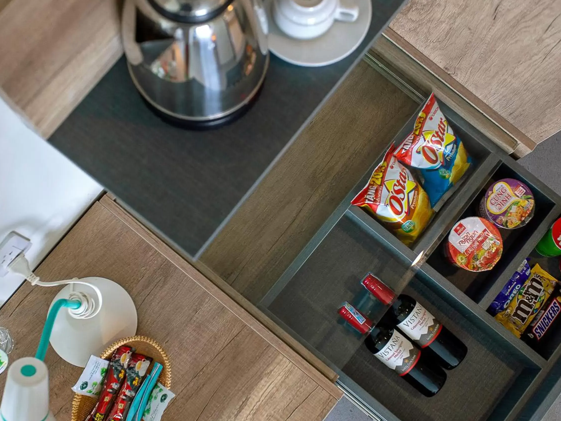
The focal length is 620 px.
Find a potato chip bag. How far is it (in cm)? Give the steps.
Pixel: (435, 151)
Edges: (426, 101), (442, 196)
Apparent size = √((442 − 426)² + (196 − 101)²) = 96 px
Real size ≈ 18.1 cm
Depth = focal length × real size ÷ apparent size = 620 × 18.1 ÷ 96 = 116.9 cm
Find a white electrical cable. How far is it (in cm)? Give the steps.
Pixel: (36, 281)
Edges: (10, 262), (101, 308)
Apparent size = √((101 − 10)² + (308 − 262)²) = 102 px
Real size ≈ 15.5 cm
Depth = focal length × real size ÷ apparent size = 620 × 15.5 ÷ 102 = 94.2 cm
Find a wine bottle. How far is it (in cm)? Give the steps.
Pixel: (397, 352)
Edges: (340, 306), (440, 388)
Apparent size = √((440 − 340)² + (388 − 306)²) = 129 px
Real size ≈ 23.9 cm
Depth = focal length × real size ÷ apparent size = 620 × 23.9 ÷ 129 = 114.9 cm
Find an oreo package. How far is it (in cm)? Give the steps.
Pixel: (511, 288)
Edges: (491, 314), (529, 259)
Apparent size = √((529 − 491)² + (314 − 259)²) = 67 px
Real size ≈ 13.1 cm
Depth = focal length × real size ÷ apparent size = 620 × 13.1 ÷ 67 = 121.2 cm
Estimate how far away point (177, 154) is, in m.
0.727
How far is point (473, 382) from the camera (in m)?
1.196
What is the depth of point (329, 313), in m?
1.161
